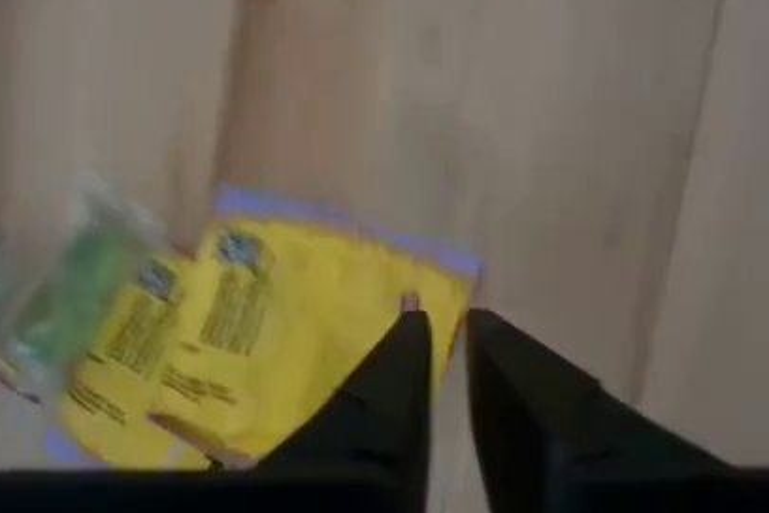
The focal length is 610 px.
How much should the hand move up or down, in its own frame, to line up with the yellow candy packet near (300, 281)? 0.020 meters down.
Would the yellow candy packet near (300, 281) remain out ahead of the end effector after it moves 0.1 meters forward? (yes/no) No.
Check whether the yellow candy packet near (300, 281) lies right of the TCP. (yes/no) No.
